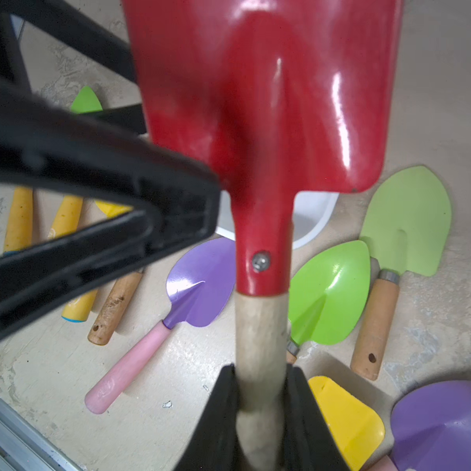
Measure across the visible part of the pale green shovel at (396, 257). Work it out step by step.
Real size ≈ 19.7 cm
Opposite edges: (361, 375), (424, 166)
Size in pixels = √((424 - 361)² + (375 - 166)²) = 218 px
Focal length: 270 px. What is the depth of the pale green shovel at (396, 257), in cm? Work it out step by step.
Depth = focal length × real size / size in pixels = 270 × 19.7 / 218 = 24.4 cm
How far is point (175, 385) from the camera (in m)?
0.291
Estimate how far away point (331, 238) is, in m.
0.280
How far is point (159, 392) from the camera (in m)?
0.293
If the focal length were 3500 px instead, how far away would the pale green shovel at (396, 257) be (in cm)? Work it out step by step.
Depth = focal length × real size / size in pixels = 3500 × 19.7 / 218 = 316.3 cm
